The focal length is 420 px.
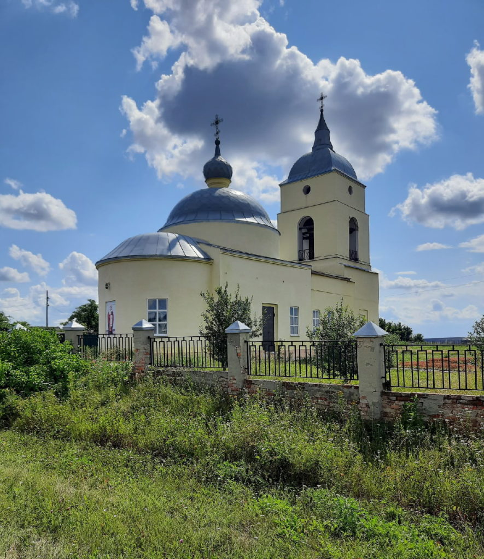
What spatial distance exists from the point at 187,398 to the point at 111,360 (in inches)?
156

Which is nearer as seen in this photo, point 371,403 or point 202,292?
point 371,403

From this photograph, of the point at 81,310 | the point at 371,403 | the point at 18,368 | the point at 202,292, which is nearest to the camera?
the point at 371,403

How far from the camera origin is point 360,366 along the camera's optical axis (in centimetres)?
719

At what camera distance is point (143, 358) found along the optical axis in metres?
10.4

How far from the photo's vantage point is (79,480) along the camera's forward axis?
18.6 ft

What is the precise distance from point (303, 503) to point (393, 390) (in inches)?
123

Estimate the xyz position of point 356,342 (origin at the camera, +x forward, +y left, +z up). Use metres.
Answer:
(7.42, -2.01, -1.11)

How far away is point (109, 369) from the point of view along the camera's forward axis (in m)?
10.5

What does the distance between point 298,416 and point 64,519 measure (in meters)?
4.00

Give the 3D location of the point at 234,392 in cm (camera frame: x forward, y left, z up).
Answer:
(872, 16, -233)

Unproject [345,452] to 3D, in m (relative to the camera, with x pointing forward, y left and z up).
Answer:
(6.03, -1.47, -2.47)

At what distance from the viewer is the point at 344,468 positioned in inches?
226

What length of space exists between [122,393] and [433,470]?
6.65 m

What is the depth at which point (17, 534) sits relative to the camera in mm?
4270

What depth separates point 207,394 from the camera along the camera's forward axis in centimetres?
875

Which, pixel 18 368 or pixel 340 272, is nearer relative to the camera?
pixel 18 368

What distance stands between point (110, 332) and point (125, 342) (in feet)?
8.65

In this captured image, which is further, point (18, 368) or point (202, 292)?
point (202, 292)

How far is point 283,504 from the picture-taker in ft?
16.3

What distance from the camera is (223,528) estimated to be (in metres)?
4.45

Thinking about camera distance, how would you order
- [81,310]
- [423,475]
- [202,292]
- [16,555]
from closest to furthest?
[16,555] < [423,475] < [202,292] < [81,310]

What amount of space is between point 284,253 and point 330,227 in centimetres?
332
